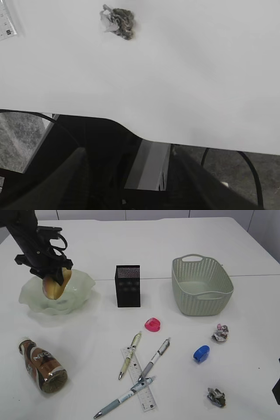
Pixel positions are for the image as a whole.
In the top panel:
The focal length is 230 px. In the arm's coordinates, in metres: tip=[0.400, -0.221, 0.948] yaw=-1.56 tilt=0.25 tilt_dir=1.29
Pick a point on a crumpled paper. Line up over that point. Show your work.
Crumpled paper: pixel (117, 20)
Going straight down, the gripper lands at: (157, 80)
Offset right in the picture ≈ -0.042 m
Offset up in the picture ≈ 0.064 m
Picture right, in the arm's axes = (cos(yaw), sin(yaw)) = (cos(-1.56), sin(-1.56)) = (0.011, -1.000)
Picture up, in the arm's axes = (-sin(yaw), cos(yaw)) = (1.000, 0.011)
Move = offset right × picture right + offset up × picture up = -0.042 × (0.011, -1.000) + 0.064 × (1.000, 0.011) = (0.064, 0.043) m
Goal = tip + move = (0.400, -0.221) + (0.064, 0.043) = (0.464, -0.178) m
Length of the move = √(0.064² + 0.043²) = 0.077 m
Lined up before moving (within 0.02 m)? 0.077 ≥ 0.02, so no
